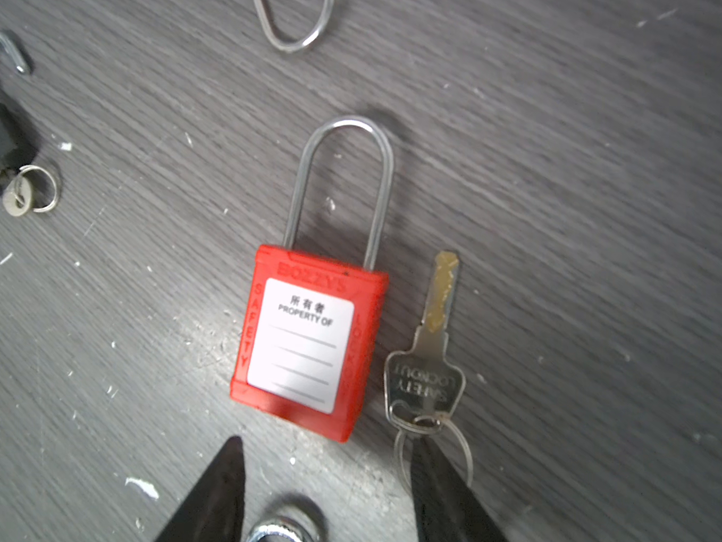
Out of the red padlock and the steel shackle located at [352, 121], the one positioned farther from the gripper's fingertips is the steel shackle.
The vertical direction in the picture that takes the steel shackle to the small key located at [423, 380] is down.
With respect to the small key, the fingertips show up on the left side of the frame.
